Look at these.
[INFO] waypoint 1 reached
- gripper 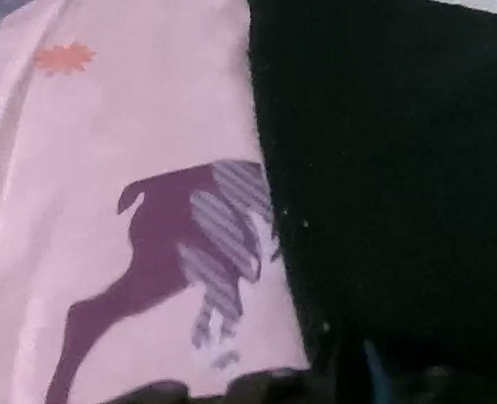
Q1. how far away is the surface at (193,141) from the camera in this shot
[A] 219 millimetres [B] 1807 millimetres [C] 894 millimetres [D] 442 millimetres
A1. [A] 219 millimetres

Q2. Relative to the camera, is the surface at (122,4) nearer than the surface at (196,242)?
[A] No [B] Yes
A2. [A] No

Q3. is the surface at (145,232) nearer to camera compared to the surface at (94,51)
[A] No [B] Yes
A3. [B] Yes

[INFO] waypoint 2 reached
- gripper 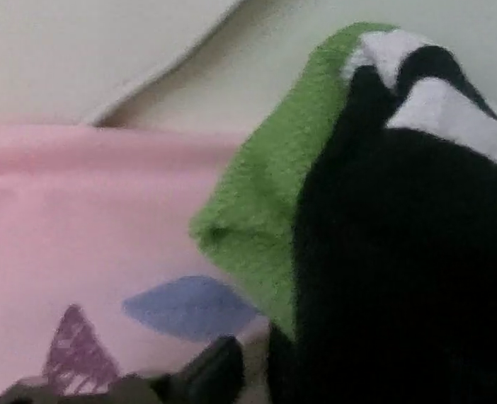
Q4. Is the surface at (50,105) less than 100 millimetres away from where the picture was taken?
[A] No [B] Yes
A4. [A] No

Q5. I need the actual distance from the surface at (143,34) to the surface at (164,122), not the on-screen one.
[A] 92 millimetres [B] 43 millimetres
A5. [B] 43 millimetres

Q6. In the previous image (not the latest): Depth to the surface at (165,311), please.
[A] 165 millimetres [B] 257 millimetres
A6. [A] 165 millimetres

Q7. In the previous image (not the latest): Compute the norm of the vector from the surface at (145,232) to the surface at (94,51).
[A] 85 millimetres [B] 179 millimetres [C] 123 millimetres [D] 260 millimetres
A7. [C] 123 millimetres

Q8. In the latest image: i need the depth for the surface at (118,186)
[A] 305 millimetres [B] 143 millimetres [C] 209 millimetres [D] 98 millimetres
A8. [C] 209 millimetres

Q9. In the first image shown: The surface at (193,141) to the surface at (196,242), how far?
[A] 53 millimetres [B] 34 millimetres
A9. [A] 53 millimetres

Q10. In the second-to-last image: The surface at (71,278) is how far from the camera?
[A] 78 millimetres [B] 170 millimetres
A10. [B] 170 millimetres

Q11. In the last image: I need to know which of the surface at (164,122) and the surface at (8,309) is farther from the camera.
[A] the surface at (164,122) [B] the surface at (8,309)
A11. [A] the surface at (164,122)

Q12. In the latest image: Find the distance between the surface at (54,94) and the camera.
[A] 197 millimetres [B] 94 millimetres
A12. [A] 197 millimetres

